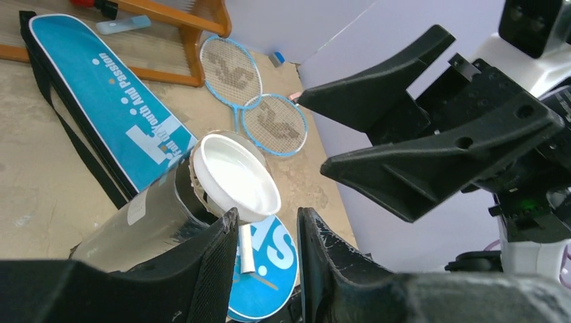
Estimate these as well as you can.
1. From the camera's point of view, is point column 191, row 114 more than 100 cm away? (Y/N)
N
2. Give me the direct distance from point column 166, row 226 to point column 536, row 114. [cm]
23.7
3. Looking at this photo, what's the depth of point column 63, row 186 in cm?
44.7
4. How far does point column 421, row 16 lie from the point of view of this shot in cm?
82.3
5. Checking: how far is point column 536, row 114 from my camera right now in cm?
15.0
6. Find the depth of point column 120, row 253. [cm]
28.0
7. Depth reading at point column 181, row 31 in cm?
72.1
